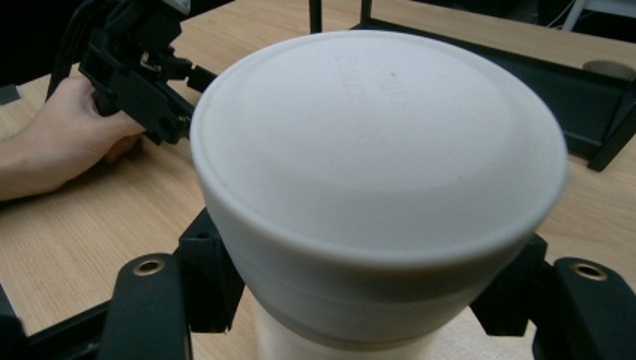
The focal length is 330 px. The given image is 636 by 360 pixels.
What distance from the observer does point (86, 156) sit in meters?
0.212

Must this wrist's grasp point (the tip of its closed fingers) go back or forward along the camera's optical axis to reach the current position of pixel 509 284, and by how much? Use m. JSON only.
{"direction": "back", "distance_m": 0.041}

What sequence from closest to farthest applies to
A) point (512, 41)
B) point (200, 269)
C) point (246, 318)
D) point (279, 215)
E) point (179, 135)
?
point (279, 215), point (200, 269), point (246, 318), point (179, 135), point (512, 41)

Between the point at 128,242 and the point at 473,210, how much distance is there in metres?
0.211

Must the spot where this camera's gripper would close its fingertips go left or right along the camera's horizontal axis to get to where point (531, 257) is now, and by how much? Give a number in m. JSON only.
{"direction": "right", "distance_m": 0.038}

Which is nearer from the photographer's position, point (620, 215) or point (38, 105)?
point (620, 215)

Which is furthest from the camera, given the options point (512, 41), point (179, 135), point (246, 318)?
point (512, 41)

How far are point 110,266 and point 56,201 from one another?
8.0 cm

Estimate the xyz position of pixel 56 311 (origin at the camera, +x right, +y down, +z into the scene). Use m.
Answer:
(-0.141, 0.071, 0.174)

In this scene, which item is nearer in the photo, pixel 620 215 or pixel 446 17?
pixel 620 215

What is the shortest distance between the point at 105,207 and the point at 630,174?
331 mm

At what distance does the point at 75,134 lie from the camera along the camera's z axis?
0.206 meters

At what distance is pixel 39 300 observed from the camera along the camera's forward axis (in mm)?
179

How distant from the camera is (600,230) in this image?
16.6 centimetres

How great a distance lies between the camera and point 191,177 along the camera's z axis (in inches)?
9.29

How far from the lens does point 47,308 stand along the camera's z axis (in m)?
0.176

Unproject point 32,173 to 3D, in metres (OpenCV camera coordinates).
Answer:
(-0.183, -0.004, 0.208)

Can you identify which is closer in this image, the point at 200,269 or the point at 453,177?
the point at 453,177

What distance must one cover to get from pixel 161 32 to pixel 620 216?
0.945 feet

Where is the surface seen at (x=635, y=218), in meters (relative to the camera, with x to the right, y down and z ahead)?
(0.167, 0.020, 0.170)

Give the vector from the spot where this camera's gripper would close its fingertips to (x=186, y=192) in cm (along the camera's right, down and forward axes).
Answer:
(-10.0, 0.3, 11.4)

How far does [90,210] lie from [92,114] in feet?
0.212

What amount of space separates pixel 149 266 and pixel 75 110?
19.6 cm

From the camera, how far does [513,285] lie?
72 millimetres

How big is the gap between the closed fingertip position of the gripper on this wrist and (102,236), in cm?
17.5

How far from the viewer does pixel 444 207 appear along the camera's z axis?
1.90 inches

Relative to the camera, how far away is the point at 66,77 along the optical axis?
22.6 cm
